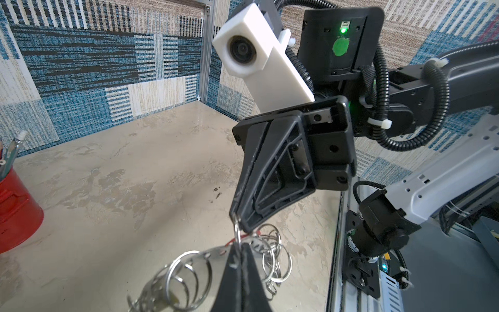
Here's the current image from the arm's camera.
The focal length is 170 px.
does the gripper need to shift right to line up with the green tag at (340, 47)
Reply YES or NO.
YES
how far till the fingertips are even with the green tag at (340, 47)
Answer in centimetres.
12.5 centimetres
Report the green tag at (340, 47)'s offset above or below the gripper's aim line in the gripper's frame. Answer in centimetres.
up by 9.5 centimetres
